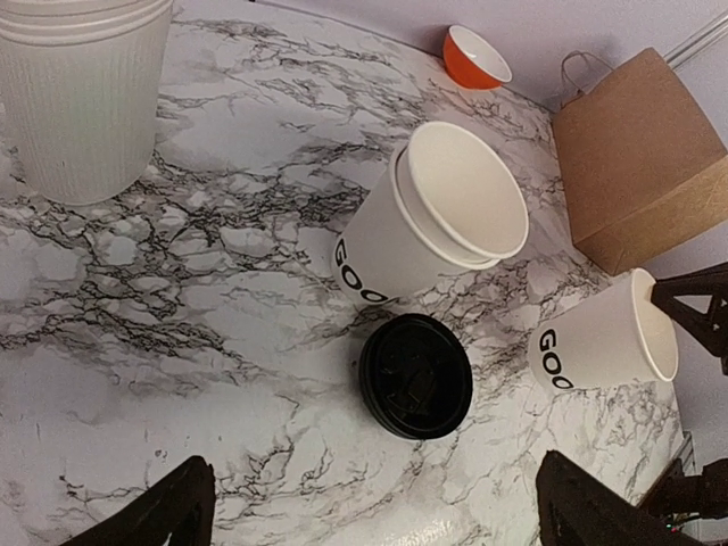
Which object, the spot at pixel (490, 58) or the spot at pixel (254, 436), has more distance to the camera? spot at pixel (490, 58)
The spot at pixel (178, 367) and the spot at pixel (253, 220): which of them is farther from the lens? spot at pixel (253, 220)
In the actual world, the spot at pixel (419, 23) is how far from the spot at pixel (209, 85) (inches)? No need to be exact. 14
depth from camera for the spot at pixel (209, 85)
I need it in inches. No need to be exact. 12
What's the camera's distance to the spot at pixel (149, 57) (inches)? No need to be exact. 6
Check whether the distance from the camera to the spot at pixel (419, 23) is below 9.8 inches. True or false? False
